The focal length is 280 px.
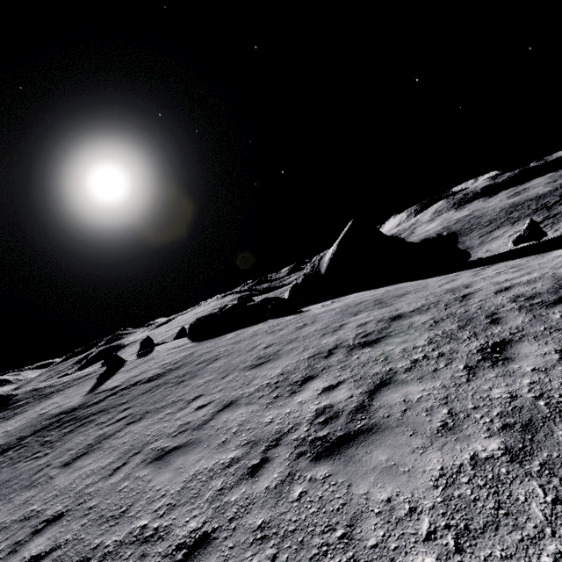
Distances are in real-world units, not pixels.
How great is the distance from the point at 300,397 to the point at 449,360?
10.3 ft

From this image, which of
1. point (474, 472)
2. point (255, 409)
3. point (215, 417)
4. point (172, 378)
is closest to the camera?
point (474, 472)

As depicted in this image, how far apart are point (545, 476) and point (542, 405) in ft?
3.69

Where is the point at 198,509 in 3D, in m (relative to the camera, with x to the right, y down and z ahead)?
(-1.23, 3.40, 4.18)

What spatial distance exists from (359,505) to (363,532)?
1.05 feet

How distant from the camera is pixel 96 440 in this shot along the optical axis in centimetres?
899

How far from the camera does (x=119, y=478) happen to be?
238 inches

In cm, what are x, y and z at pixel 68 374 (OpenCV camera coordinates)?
(-4173, 1833, 5506)

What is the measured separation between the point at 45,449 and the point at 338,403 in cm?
1144

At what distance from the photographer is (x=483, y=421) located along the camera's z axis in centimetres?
364

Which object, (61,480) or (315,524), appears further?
(61,480)

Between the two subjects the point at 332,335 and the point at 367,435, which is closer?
the point at 367,435

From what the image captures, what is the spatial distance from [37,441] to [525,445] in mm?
16185

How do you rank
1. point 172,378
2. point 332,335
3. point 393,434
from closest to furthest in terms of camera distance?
point 393,434 < point 332,335 < point 172,378

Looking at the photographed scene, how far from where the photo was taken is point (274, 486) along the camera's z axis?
401 centimetres

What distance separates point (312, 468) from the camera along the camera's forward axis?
13.3 ft

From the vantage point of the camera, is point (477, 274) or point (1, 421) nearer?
point (477, 274)

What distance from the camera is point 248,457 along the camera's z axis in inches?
194

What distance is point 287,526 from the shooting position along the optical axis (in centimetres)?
332

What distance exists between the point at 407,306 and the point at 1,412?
31.7 metres

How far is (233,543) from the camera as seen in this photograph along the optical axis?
339 cm

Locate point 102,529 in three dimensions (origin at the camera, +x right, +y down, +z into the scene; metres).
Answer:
(-2.95, 4.09, 4.63)

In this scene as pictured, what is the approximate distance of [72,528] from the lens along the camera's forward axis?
4988 mm
